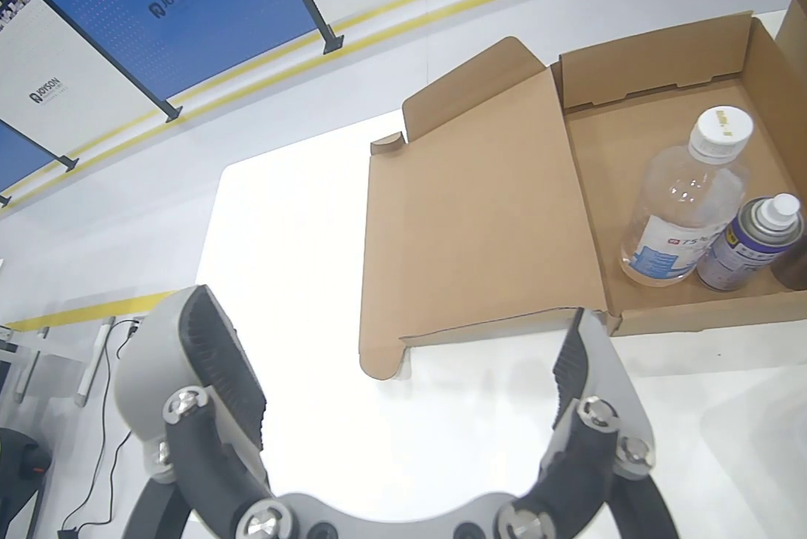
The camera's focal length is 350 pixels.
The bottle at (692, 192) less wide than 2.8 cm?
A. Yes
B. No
B

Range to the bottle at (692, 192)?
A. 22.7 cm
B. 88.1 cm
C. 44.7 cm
A

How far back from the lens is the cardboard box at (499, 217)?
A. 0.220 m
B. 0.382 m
B

